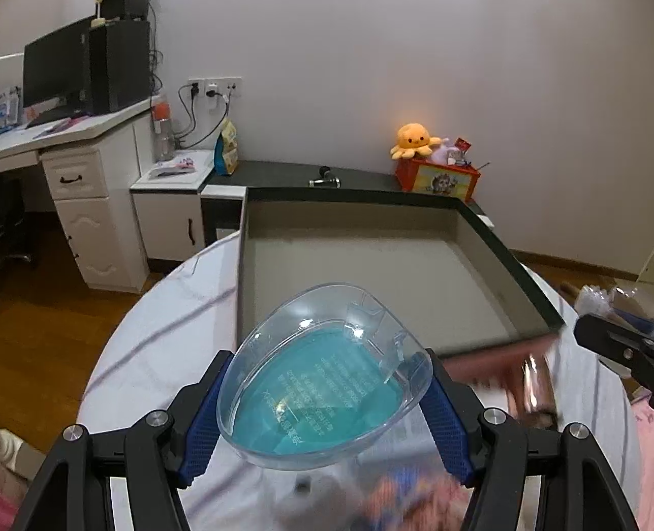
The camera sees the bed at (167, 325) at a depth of 0.247m.
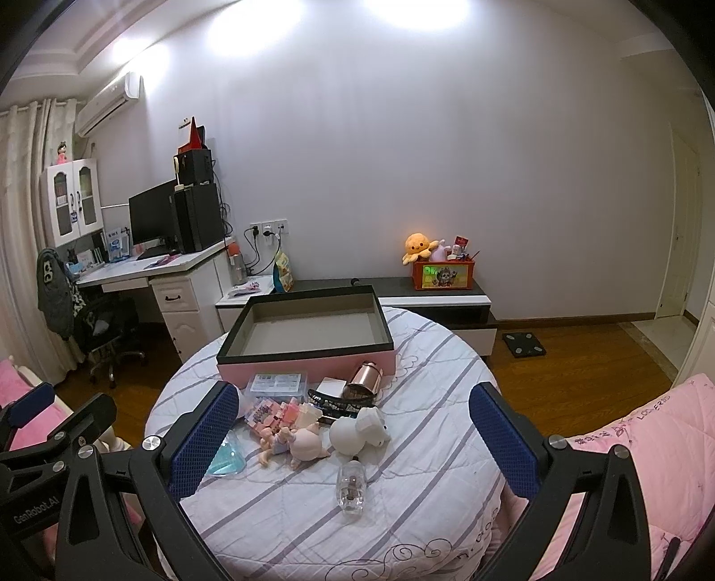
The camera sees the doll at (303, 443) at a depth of 0.281m.
